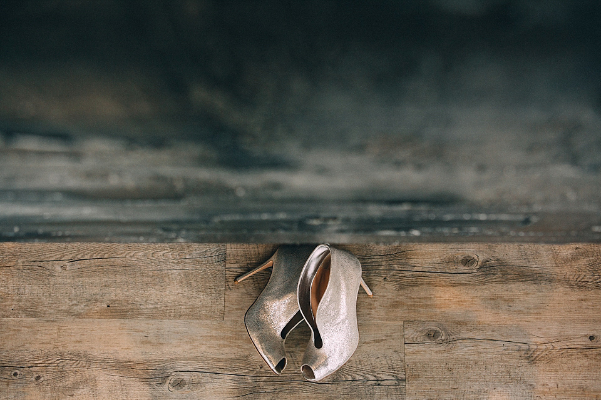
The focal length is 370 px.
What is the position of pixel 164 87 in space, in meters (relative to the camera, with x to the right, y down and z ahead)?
(-0.08, -0.07, 0.21)

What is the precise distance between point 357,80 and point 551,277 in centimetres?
89

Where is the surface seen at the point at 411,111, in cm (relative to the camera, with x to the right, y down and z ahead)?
(7, -5, 22)

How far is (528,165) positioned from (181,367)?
34.6 inches

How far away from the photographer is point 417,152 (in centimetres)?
24

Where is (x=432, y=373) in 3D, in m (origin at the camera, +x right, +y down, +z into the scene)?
(0.31, 0.41, 0.87)

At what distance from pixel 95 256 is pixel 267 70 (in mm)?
856

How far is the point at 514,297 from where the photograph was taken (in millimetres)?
868

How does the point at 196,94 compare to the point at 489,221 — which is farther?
the point at 489,221

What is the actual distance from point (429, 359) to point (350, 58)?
0.86 metres

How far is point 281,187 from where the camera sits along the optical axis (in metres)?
0.27

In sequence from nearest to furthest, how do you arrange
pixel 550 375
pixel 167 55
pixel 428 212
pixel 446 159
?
pixel 167 55 < pixel 446 159 < pixel 428 212 < pixel 550 375

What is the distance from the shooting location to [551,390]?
86cm

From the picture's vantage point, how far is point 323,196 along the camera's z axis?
283 mm

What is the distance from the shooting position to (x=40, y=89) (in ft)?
0.69

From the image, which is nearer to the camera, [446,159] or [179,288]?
[446,159]

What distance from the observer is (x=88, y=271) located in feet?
2.91

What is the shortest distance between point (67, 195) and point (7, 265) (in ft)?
2.75

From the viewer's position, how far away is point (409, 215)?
12.0 inches

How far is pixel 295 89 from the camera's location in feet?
0.71

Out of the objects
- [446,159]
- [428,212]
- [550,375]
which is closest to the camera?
[446,159]

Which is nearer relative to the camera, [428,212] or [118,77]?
[118,77]

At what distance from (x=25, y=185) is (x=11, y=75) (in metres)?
0.09
